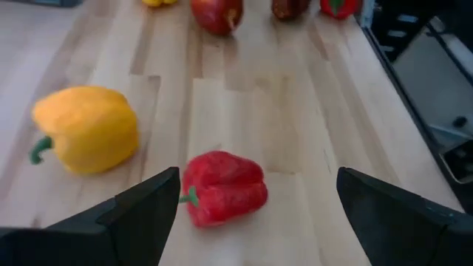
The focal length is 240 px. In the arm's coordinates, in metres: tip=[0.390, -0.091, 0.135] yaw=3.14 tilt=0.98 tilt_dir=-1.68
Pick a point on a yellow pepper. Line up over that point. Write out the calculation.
Yellow pepper: at (84, 117)
Where the gripper would land: (227, 244)
Gap right in the picture ≈ -0.130 m
Gap up in the picture ≈ 0.080 m
Picture right, in the arm's axes = (cos(yaw), sin(yaw)) = (cos(3.14), sin(3.14)) = (-1.000, 0.002)
Picture up, in the arm's axes = (-sin(yaw), cos(yaw)) = (-0.002, -1.000)
Move = gap right * picture right + gap up * picture up = -0.130 * (-1.000, 0.002) + 0.080 * (-0.002, -1.000) = (0.130, -0.080) m
Goal = tip + move = (0.390, -0.091) + (0.130, -0.080) = (0.520, -0.171) m
Distance to move = sqrt(0.130^2 + (-0.080)^2) = 0.153 m
Lined up before moving (within 0.02 m)? 0.153 >= 0.02, so no
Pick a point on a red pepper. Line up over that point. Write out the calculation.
Red pepper: at (225, 191)
Where the gripper would land: (227, 244)
Gap right in the picture ≈ -0.008 m
Gap up in the picture ≈ 0.027 m
Picture right, in the arm's axes = (cos(yaw), sin(yaw)) = (cos(3.14), sin(3.14)) = (-1.000, 0.002)
Picture up, in the arm's axes = (-sin(yaw), cos(yaw)) = (-0.002, -1.000)
Move = gap right * picture right + gap up * picture up = -0.008 * (-1.000, 0.002) + 0.027 * (-0.002, -1.000) = (0.008, -0.027) m
Goal = tip + move = (0.390, -0.091) + (0.008, -0.027) = (0.398, -0.118) m
Distance to move = sqrt(0.008^2 + (-0.027)^2) = 0.028 m
Lined up before moving (within 0.02 m)? 0.028 >= 0.02, so no
